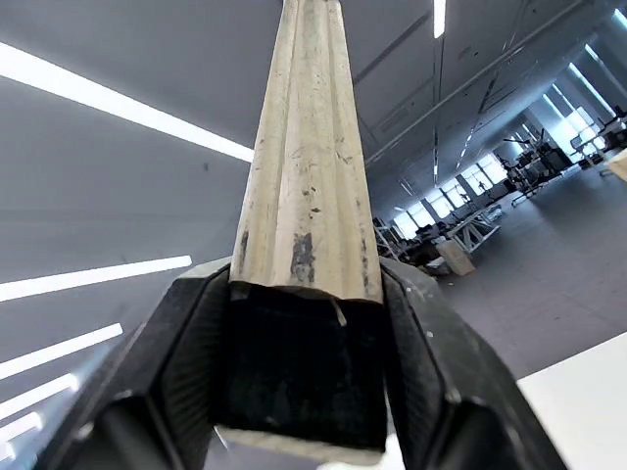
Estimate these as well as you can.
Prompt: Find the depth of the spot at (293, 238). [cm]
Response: Around 7.9 centimeters.

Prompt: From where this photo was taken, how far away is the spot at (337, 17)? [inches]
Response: 5.9 inches.

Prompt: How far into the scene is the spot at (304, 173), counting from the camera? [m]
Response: That's 0.091 meters.

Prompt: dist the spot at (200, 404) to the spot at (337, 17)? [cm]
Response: About 17.7 centimeters.

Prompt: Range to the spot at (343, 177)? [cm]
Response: 9.5 centimeters, roughly.

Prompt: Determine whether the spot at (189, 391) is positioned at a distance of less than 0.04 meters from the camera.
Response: no

